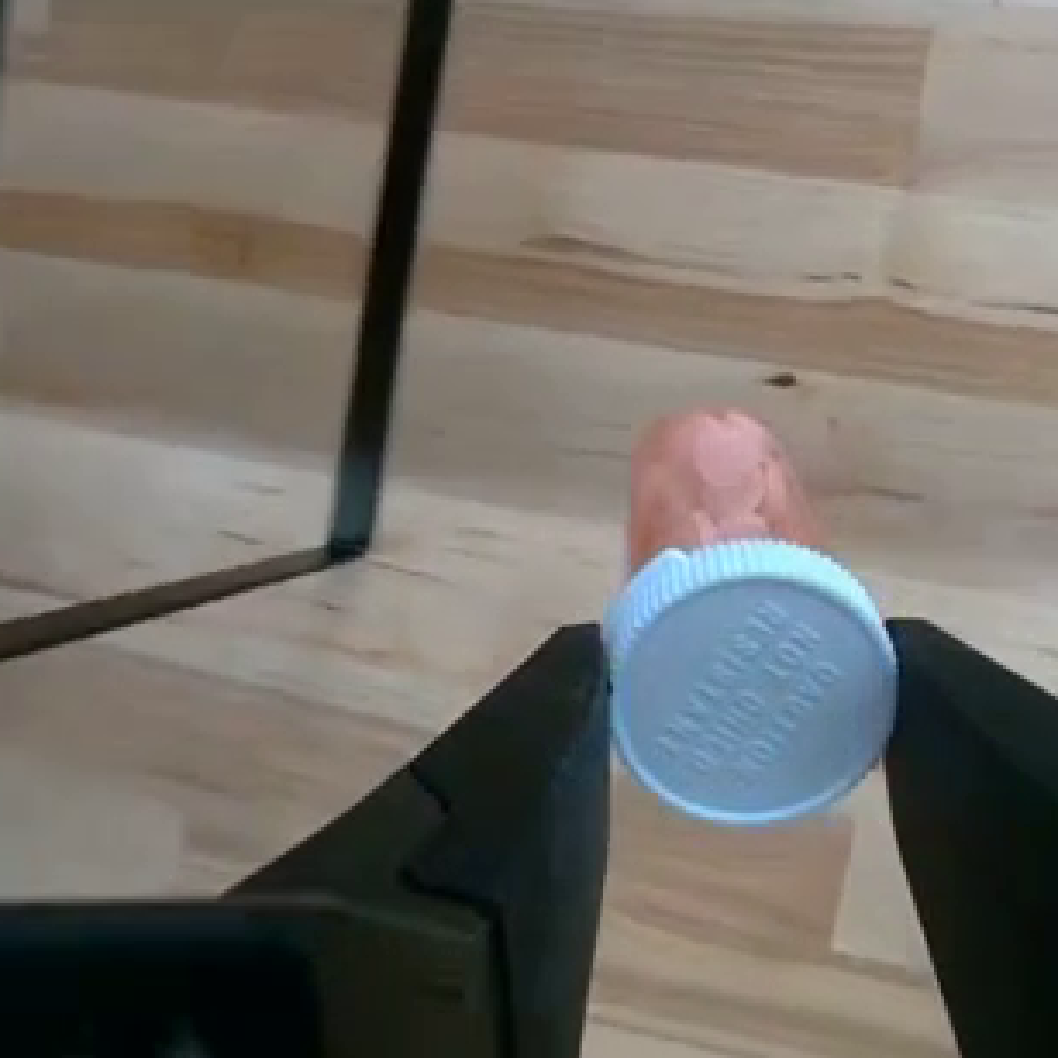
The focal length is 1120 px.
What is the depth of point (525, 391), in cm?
27.5
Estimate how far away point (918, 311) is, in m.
0.260
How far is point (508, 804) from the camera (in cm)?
6.9
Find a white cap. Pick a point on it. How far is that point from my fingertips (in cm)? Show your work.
Where the fingertips would meet: at (762, 671), depth ~ 10.9 cm
White cap: at (742, 632), depth ~ 9.5 cm
Ahead = object depth - fingertip depth = 9.5 - 10.9 = -1.4 cm
Right of the fingertips ~ -0.3 cm
Down from the fingertips ~ -0.6 cm
Distance = sqrt(ahead**2 + right**2 + down**2) = sqrt((-1.4)**2 + (-0.3)**2 + (-0.6)**2) = 1.6 cm
